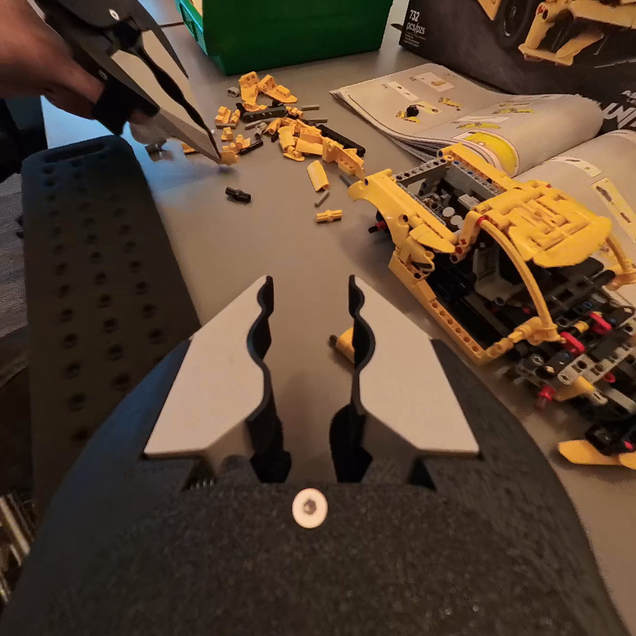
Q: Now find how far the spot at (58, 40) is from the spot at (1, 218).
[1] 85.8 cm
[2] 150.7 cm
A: 2
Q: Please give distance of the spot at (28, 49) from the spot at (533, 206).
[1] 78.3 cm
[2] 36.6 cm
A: 2
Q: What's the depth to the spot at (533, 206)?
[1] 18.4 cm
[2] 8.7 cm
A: 1
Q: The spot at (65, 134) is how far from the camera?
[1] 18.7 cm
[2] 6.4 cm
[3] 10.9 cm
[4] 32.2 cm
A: 4
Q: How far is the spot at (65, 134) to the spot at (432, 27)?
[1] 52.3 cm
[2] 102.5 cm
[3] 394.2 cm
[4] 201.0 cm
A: 1
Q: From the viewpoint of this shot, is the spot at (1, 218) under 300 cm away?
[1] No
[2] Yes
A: 2
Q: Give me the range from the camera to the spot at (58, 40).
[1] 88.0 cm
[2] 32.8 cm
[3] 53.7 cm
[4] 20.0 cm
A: 4
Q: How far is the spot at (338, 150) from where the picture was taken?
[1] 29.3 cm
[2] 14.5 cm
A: 1
